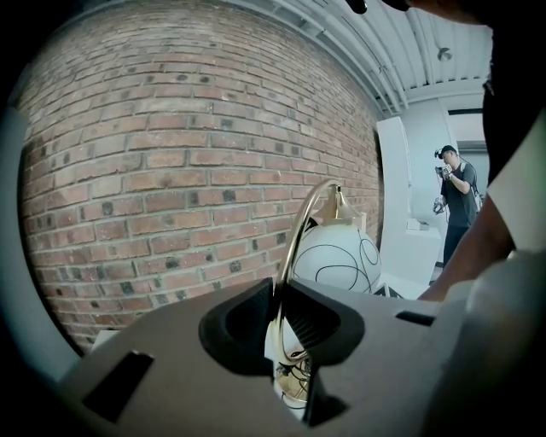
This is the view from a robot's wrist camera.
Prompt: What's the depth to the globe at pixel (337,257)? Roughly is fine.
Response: 12 centimeters

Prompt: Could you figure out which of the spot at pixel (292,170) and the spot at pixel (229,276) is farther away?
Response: the spot at pixel (292,170)

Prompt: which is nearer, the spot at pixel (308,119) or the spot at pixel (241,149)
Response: the spot at pixel (241,149)

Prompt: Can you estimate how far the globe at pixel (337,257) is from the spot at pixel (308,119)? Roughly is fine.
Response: 66 centimeters

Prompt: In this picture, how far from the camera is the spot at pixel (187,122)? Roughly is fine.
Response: 28 centimeters

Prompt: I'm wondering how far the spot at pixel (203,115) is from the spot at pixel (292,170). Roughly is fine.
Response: 37 centimeters

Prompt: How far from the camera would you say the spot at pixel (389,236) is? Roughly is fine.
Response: 107 centimeters

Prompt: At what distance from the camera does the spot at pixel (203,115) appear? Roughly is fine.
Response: 30 centimeters

